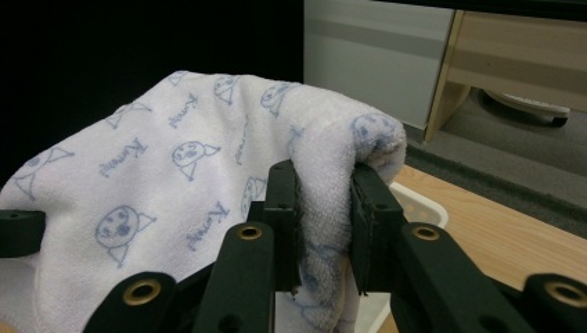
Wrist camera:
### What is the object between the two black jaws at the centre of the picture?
A white towel with blue drawings

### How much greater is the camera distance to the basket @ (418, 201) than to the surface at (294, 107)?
18.2 centimeters

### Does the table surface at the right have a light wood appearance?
Yes, the table surface has a light wood appearance.

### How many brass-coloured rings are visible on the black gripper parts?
Four rings

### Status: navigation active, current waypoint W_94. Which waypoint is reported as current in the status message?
The current waypoint is W_94.

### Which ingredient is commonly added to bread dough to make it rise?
Yeast

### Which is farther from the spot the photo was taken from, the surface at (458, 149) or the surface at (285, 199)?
the surface at (458, 149)

